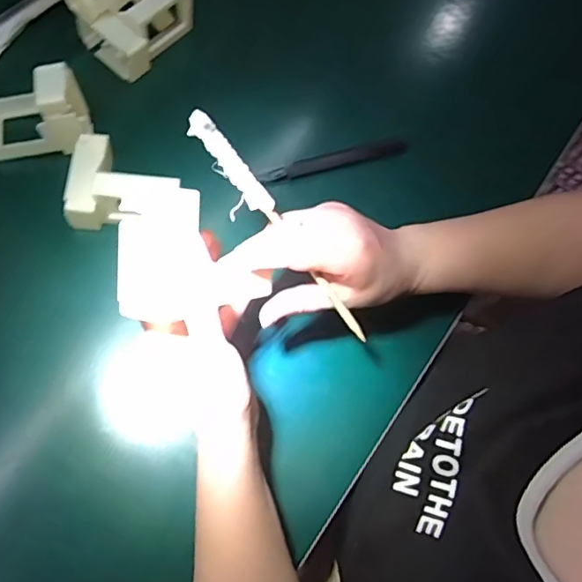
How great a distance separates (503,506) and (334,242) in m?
0.170

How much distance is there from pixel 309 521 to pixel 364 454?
0.226ft

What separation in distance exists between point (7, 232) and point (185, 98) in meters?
0.255

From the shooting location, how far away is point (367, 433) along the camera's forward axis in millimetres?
440

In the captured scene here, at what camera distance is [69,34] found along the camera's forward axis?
0.508 metres

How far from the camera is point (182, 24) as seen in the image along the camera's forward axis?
52.4cm

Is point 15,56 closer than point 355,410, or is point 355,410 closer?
point 355,410

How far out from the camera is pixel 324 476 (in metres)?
0.420

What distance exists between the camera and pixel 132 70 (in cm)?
49.8

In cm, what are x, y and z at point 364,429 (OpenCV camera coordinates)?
(5.4, 11.2, 44.0)

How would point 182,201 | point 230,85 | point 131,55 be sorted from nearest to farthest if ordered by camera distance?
1. point 182,201
2. point 131,55
3. point 230,85

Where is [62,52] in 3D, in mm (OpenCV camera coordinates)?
(-244, -254, 509)

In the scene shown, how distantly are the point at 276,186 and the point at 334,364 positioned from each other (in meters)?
0.176

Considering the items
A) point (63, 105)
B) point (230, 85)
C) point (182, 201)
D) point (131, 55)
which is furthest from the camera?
point (230, 85)

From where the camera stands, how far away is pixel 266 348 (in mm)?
448

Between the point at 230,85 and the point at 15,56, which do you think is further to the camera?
the point at 230,85

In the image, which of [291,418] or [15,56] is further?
[15,56]

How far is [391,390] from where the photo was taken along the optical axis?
0.453 meters

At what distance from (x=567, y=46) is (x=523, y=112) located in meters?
0.120

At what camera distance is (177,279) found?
320 millimetres

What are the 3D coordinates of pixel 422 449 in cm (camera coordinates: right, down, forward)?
(7.4, 9.5, 33.2)

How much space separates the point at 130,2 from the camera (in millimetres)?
479

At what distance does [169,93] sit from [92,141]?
16.0 cm
